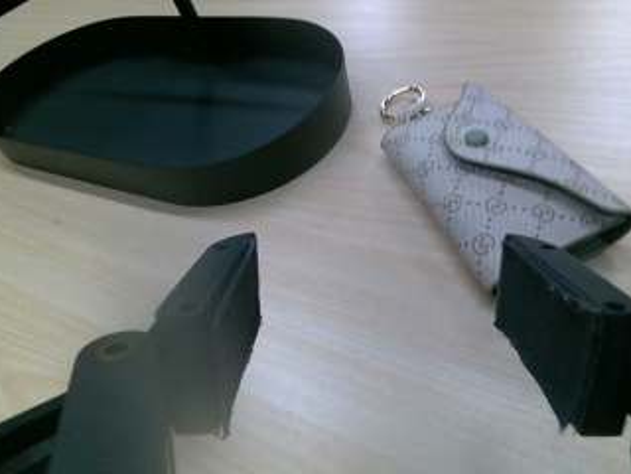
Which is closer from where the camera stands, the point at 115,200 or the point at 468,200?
the point at 468,200

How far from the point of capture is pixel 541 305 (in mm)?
79

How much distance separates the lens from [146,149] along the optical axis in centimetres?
29.1

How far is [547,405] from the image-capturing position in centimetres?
14.2

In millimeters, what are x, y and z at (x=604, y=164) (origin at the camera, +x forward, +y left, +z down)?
(199, -140, -35)

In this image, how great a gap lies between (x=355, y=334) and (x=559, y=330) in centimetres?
10.8

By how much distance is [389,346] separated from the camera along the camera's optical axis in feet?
0.553

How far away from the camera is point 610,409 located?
0.222 ft

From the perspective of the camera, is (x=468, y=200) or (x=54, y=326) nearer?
(x=468, y=200)

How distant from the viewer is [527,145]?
183mm

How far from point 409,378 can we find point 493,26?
261 mm

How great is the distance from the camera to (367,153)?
24.2cm

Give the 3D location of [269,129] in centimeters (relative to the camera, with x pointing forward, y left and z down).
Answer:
(27.2, 2.9, -6.8)

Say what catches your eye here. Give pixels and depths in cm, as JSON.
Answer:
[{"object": "patterned key pouch", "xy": [505, 198], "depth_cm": 17.3}]

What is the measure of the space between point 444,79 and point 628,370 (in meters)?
0.240

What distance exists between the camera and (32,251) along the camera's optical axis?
9.98 inches

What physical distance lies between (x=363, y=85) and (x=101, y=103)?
209 millimetres

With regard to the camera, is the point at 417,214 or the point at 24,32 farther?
the point at 24,32
